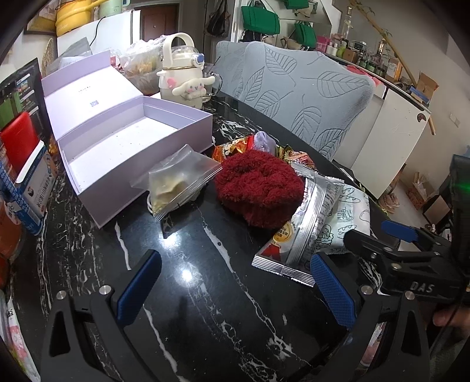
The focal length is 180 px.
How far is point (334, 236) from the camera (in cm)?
16.5
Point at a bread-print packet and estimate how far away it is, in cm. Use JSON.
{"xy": [350, 217], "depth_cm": 17.6}
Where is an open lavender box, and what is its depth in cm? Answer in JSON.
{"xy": [132, 141], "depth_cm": 29.2}
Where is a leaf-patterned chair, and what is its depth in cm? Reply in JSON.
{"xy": [297, 97], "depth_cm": 41.5}
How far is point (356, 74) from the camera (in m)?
0.280
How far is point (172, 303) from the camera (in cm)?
13.8
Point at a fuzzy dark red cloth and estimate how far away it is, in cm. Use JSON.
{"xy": [258, 188], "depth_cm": 16.0}
